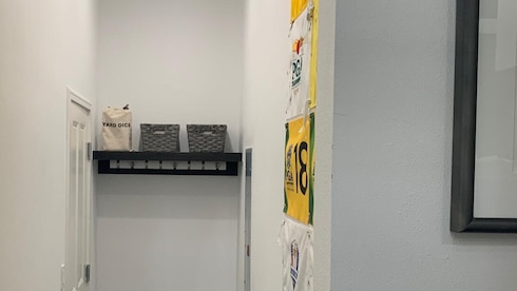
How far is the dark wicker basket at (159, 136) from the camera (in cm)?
444.1
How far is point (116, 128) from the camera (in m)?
4.434
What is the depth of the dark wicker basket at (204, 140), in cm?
442.6
